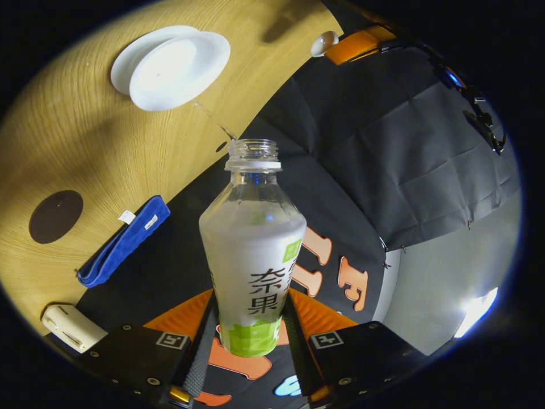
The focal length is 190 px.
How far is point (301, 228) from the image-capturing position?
0.296ft

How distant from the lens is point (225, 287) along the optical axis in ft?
0.304

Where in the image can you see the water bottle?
[252, 250]

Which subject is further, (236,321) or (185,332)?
(236,321)

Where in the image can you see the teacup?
[179, 63]

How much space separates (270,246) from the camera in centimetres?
8.1

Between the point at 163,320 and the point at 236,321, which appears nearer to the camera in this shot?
the point at 163,320

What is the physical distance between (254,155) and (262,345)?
0.538 feet

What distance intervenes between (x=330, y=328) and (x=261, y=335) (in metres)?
0.060

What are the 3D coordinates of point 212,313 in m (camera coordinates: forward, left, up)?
(0.096, 0.037, -0.082)

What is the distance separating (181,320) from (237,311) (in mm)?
36

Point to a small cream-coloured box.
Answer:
(71,328)

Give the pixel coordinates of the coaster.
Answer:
(55,208)

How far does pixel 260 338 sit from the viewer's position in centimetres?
10.6

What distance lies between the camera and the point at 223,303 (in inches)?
3.89

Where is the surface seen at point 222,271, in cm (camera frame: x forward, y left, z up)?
(8.8, 2.6, -4.1)

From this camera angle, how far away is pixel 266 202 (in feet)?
0.297

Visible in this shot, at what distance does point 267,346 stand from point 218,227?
134 millimetres

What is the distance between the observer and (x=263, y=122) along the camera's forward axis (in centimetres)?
69.8

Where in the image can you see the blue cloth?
(125,241)

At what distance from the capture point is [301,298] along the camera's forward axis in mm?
114
